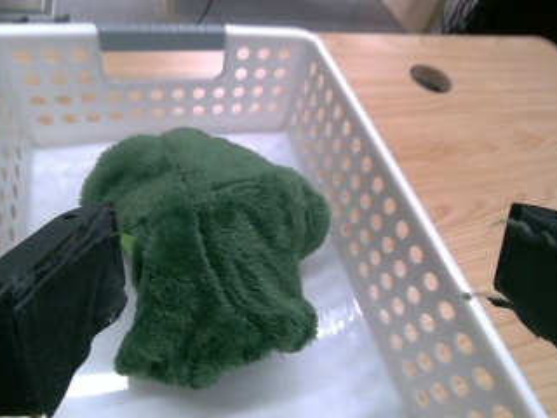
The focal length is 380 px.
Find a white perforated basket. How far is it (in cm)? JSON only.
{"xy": [406, 357], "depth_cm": 20.5}
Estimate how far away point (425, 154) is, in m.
0.342
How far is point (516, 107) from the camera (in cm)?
41.8
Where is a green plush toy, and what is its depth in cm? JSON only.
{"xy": [221, 213], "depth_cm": 16.3}
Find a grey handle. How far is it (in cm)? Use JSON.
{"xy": [140, 37], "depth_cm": 23.4}
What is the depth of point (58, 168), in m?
0.260
